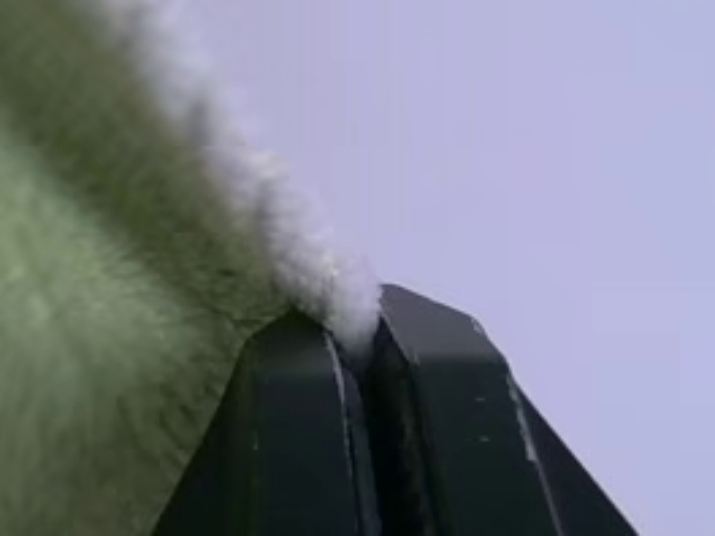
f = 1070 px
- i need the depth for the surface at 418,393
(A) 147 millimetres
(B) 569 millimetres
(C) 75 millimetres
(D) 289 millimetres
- C
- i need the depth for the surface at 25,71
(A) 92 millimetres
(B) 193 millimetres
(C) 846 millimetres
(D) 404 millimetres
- A
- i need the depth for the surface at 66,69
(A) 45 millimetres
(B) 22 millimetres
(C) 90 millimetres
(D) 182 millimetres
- C
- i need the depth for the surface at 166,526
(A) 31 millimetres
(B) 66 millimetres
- B
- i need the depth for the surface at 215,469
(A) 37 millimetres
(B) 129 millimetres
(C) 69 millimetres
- C
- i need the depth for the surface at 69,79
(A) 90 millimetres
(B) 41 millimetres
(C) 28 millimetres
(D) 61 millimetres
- A
